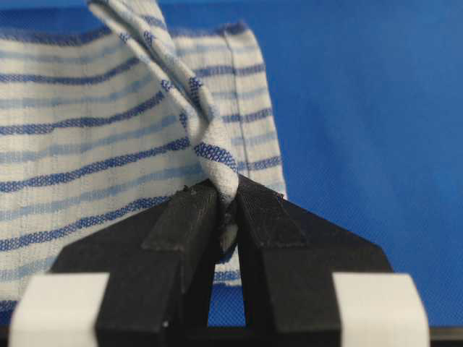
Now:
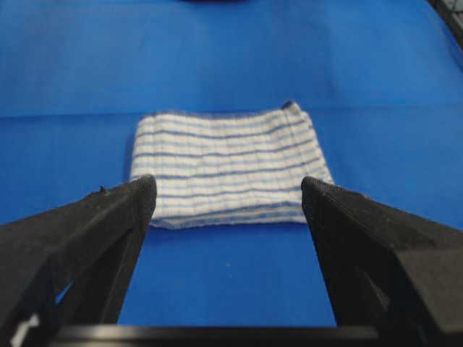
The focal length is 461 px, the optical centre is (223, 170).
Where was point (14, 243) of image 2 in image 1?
on the gripper
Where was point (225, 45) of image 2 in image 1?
out of view
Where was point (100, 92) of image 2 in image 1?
out of view
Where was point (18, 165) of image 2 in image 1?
out of view
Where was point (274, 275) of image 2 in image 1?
out of view
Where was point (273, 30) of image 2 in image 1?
out of view
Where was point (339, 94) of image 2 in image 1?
out of view
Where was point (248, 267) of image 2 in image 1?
out of view
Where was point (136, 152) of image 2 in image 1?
out of view
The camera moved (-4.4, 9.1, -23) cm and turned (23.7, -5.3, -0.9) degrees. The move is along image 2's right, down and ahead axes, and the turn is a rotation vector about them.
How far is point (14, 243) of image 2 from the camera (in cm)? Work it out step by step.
Match in image 1: it moves with the camera, so can't triangulate
Depth by eye ≈ 9.6 cm
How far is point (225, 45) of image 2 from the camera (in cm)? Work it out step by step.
Match in image 1: out of view, so can't triangulate
Depth by eye ≈ 61.6 cm
